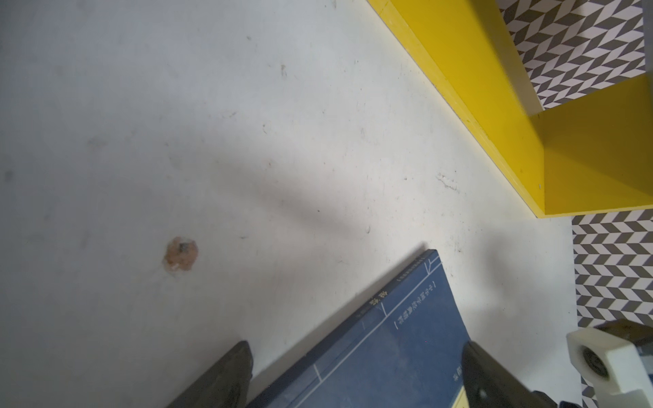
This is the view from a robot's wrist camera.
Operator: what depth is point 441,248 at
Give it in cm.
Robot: about 20 centimetres
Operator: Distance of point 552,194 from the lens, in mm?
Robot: about 379 millimetres
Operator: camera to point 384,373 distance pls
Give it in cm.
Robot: about 13 centimetres
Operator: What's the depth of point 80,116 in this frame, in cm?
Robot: about 8 centimetres
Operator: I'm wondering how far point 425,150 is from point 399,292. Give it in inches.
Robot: about 5 inches
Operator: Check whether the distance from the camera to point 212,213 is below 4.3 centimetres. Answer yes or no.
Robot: no
